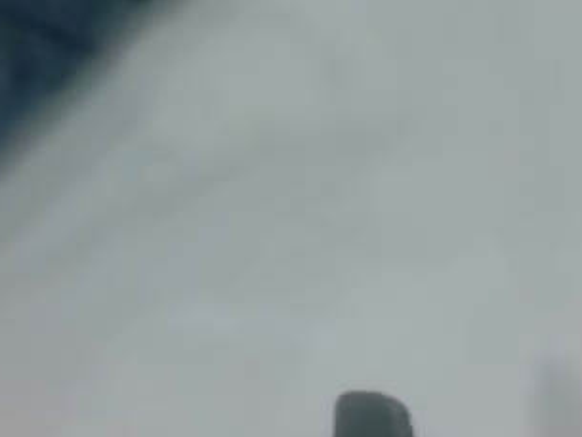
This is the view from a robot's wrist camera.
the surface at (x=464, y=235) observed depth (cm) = 39.3
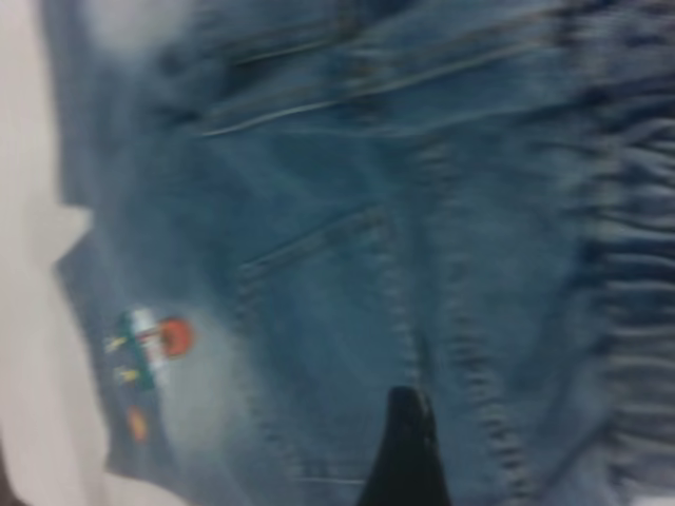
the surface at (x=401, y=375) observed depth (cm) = 27.2
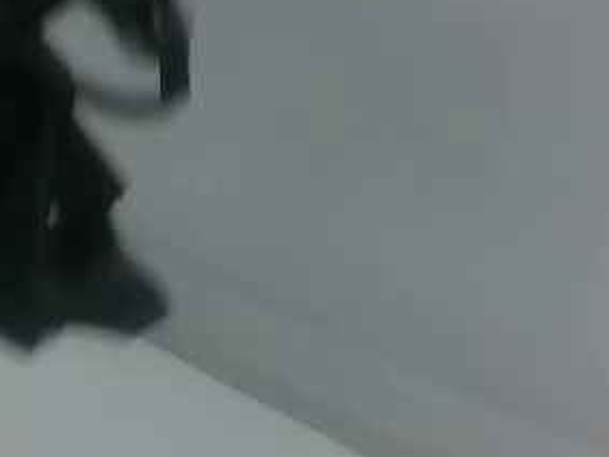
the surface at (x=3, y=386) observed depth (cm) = 93.7
